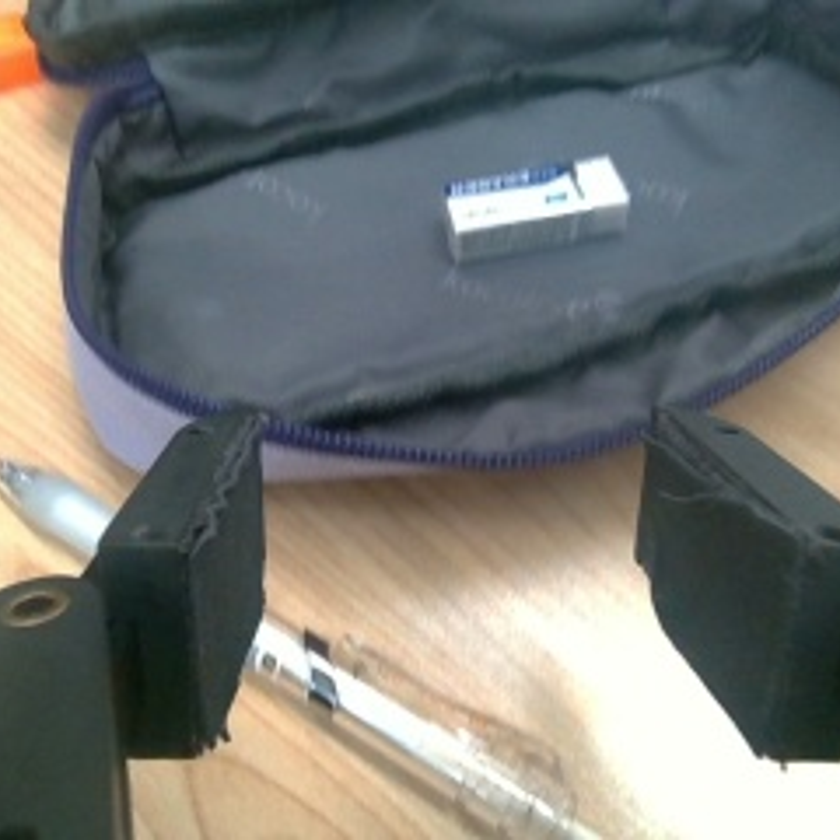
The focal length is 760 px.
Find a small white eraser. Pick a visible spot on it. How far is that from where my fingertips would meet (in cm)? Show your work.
Where the fingertips would meet: pixel (447, 463), depth: about 11.2 cm
Small white eraser: pixel (540, 208), depth: about 18.2 cm
Ahead = object depth - fingertip depth = 18.2 - 11.2 = 7.0 cm
Right of the fingertips: about 2.8 cm
Down from the fingertips: about -5.7 cm
Straight-line distance = sqrt(ahead^2 + right^2 + down^2) = sqrt(7.0^2 + 2.8^2 + (-5.7)^2) = 9.5 cm
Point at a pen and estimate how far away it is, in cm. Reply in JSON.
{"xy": [348, 684], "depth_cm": 14.4}
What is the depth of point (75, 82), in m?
0.216
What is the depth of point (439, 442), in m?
0.154
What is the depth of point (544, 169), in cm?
18.9
